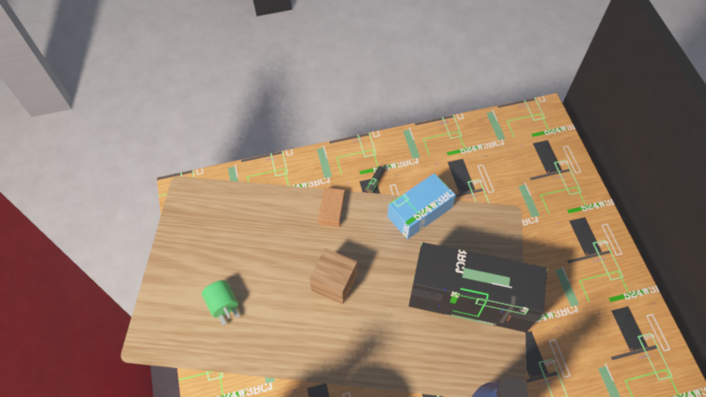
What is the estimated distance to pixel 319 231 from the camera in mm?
1007

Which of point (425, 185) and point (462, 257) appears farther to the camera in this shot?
point (425, 185)

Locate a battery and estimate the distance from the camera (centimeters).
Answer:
(375, 179), 103.6 centimeters

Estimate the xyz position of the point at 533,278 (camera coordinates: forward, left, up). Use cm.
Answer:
(85.9, -25.3, -11.2)

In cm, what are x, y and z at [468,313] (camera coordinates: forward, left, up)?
(90.9, -17.1, -17.1)

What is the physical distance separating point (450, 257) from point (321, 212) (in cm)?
23.7

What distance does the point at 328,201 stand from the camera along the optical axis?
3.312 ft

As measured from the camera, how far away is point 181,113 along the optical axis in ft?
6.789

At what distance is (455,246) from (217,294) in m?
0.383

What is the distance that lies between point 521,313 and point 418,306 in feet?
0.506

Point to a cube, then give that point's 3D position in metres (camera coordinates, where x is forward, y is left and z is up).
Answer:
(333, 276), at (0.911, 0.029, -0.116)

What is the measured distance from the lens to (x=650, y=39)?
89.3 centimetres

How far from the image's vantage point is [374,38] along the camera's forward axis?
2.225 m

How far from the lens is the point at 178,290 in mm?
960

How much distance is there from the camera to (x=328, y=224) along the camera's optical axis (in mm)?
1006

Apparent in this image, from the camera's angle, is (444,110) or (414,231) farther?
(444,110)

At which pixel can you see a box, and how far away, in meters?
(421, 205), 0.975 meters

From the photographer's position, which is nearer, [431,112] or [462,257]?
[462,257]

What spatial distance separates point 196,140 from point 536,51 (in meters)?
1.229

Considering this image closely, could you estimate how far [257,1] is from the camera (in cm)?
221.8
